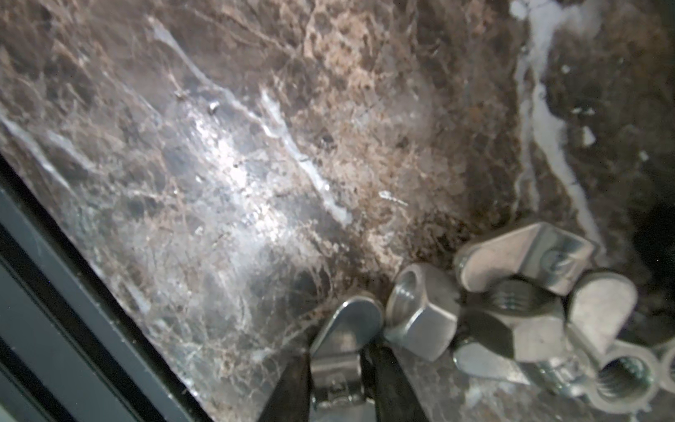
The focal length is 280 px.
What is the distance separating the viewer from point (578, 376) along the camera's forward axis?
0.275 feet

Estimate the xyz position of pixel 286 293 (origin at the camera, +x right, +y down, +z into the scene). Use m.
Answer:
(-0.018, 0.026, 0.098)

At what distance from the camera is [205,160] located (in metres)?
0.091

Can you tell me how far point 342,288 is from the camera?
3.81 inches

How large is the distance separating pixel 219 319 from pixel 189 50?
0.083 meters

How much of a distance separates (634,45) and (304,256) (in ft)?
0.380

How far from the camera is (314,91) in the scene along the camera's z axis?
8.5cm

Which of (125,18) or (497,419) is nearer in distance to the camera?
(125,18)

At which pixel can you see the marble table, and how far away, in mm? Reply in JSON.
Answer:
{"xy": [224, 131], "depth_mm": 89}

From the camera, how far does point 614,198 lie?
0.290 ft

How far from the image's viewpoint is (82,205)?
0.095 meters

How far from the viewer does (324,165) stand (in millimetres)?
89

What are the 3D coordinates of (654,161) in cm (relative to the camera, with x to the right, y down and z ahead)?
(10.0, -1.5, 8.6)

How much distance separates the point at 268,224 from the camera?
0.094 m

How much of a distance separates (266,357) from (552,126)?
120 millimetres

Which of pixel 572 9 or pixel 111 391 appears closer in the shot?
pixel 572 9

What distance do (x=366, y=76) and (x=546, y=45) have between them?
0.175ft
